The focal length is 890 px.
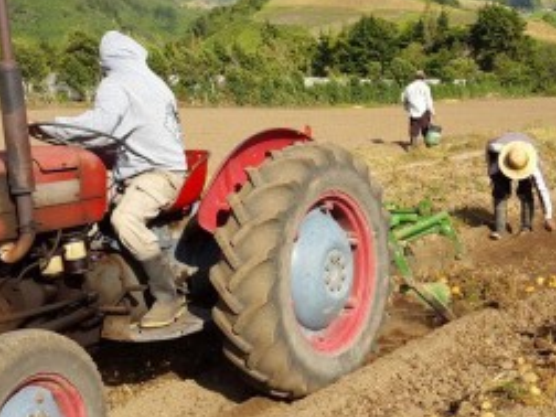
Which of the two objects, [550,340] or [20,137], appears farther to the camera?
[550,340]

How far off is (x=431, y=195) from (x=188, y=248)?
22.4 feet

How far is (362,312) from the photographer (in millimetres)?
5681

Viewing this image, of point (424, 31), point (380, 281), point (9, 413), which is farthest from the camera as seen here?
point (424, 31)

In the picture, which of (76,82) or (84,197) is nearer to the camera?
(84,197)

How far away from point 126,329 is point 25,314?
0.61m

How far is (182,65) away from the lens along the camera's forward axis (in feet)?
204

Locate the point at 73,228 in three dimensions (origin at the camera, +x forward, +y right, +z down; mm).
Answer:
(4897, -1056, 105)

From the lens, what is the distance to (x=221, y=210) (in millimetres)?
5197

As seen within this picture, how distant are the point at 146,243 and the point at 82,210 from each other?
367 millimetres

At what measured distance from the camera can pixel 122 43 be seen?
514cm

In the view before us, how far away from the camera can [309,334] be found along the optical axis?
5.41m

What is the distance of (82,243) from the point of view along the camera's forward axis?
4.94 m

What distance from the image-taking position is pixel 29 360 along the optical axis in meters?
3.92

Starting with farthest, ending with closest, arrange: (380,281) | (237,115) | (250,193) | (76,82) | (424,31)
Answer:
(424,31) → (76,82) → (237,115) → (380,281) → (250,193)

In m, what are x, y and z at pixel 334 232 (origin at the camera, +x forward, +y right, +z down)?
(5.41, 0.34, 0.15)

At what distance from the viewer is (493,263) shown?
8.51 meters

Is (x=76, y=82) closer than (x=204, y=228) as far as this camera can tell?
No

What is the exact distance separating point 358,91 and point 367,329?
4444 centimetres

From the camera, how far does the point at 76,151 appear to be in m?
4.87

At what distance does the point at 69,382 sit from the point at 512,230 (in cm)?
684

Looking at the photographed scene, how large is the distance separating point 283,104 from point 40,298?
4388 cm

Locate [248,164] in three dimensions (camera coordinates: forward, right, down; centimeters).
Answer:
(551, -17, -27)
